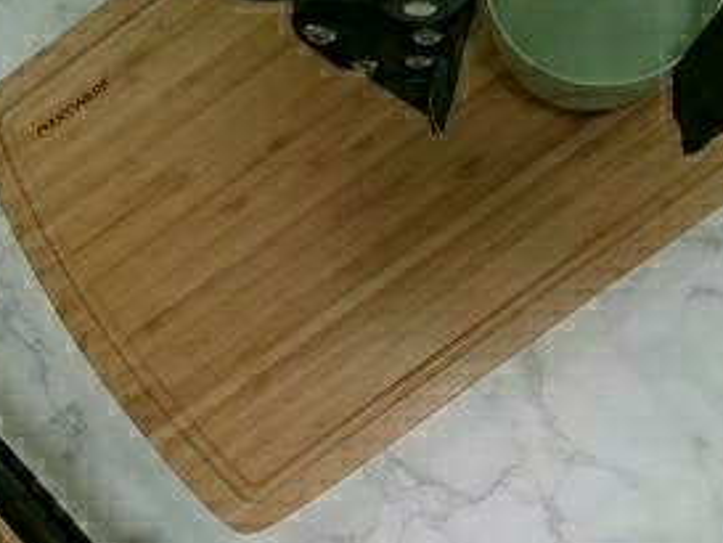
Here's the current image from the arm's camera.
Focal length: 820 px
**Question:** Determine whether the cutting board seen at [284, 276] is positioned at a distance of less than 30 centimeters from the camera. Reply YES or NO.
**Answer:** NO

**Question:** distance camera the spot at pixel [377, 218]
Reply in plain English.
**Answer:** Its depth is about 44.2 centimeters.

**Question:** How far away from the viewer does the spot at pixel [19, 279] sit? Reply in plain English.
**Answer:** Approximately 48.0 centimeters.

